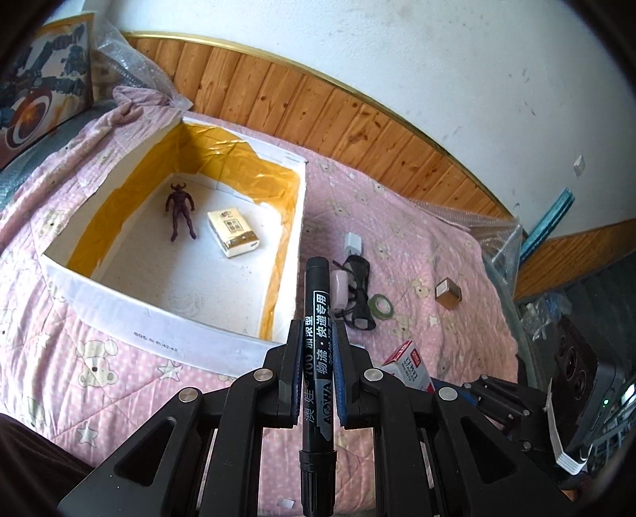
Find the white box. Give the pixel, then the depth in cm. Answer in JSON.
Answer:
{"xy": [131, 314], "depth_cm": 14.5}

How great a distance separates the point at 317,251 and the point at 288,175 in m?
0.139

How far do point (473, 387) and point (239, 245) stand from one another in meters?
0.320

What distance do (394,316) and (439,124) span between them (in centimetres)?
59.9

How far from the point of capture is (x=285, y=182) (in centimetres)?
39.6

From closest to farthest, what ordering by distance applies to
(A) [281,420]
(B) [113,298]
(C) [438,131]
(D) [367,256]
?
(A) [281,420] → (B) [113,298] → (D) [367,256] → (C) [438,131]

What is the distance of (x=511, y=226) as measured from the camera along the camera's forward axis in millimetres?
840

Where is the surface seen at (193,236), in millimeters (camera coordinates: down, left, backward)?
(-38, 174, -321)

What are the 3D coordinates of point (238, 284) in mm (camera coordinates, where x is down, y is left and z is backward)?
(28, 102, -318)

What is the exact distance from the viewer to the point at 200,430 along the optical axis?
5.9 centimetres

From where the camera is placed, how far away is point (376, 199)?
2.243 feet

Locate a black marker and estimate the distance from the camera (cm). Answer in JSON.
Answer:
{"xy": [316, 318], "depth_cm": 11.5}

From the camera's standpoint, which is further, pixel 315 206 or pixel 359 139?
pixel 359 139

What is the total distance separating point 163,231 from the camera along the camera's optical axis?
1.000ft

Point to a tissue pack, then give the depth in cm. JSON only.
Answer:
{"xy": [233, 232], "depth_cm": 33.2}

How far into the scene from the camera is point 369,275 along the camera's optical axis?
1.489 ft

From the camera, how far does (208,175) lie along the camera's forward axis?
0.380m

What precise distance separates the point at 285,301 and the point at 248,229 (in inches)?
6.99

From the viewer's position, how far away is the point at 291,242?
0.262 m

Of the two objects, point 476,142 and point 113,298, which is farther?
point 476,142
